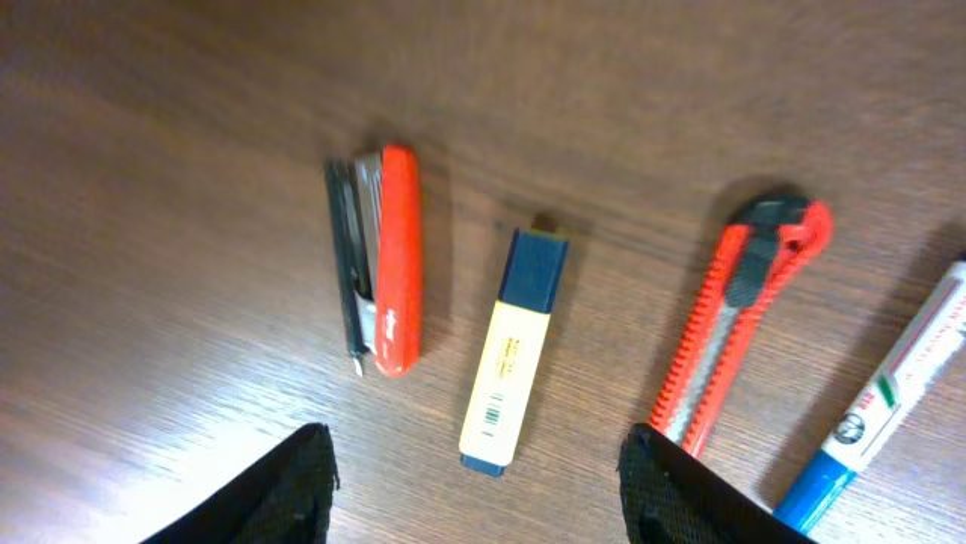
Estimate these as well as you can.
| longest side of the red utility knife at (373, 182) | 10 cm |
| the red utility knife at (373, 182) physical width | 4 cm |
